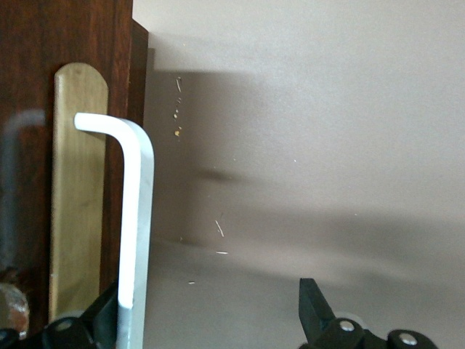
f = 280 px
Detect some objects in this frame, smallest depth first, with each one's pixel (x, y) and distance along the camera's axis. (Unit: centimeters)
1. white metal handle: [138, 153], 11.5 cm
2. dark wooden door: [38, 38], 11.6 cm

